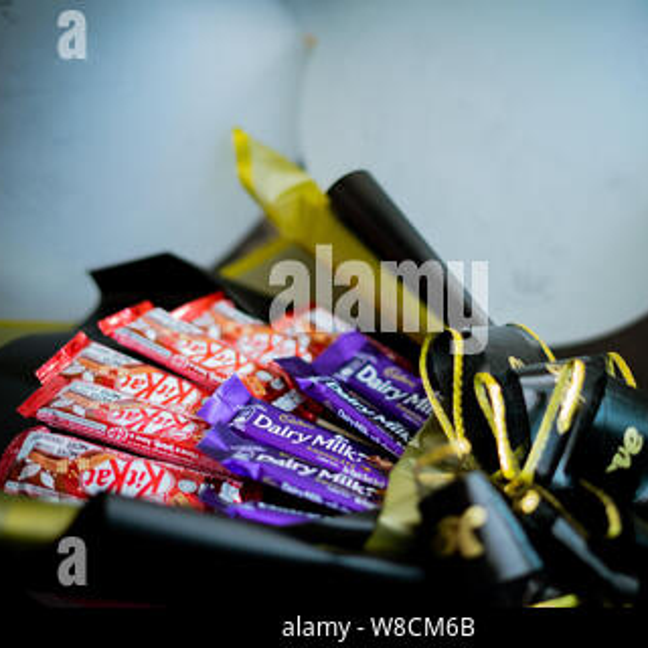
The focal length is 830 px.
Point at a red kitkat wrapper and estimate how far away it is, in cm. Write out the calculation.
Location: (104, 474)
Edges: (1, 460), (260, 495)
Size in pixels = sqrt((260 - 1)^2 + (495 - 460)^2) = 261 px
Physical size: about 10.4 cm
Distance from the camera = focal length * physical size / size in pixels = 830 * 10.4 / 261 = 33.1 cm
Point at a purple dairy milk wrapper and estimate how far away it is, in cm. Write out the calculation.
Location: (292, 434)
Edges: (209, 397), (387, 476)
Size in pixels = sqrt((387 - 209)^2 + (476 - 397)^2) = 195 px
Physical size: about 8.1 cm
Distance from the camera = focal length * physical size / size in pixels = 830 * 8.1 / 195 = 34.5 cm
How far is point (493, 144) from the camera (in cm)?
39.3
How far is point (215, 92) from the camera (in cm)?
43.3
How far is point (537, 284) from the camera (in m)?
0.41
